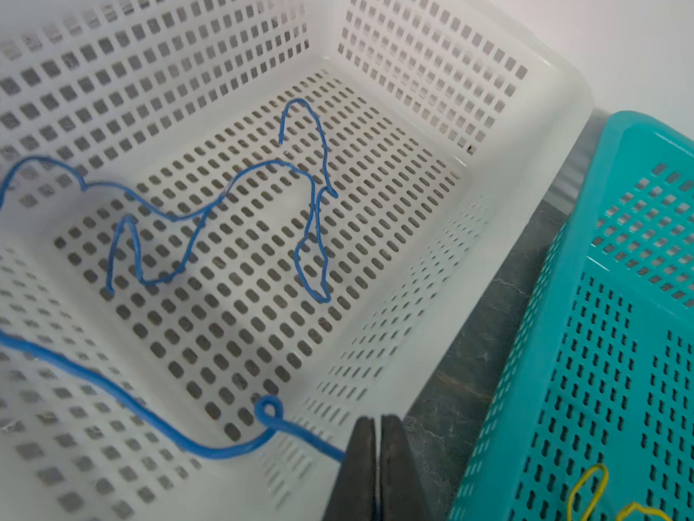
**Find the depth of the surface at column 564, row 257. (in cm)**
16.1 cm

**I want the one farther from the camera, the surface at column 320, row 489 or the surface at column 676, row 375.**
the surface at column 676, row 375

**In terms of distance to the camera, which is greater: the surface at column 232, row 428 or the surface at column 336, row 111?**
the surface at column 336, row 111

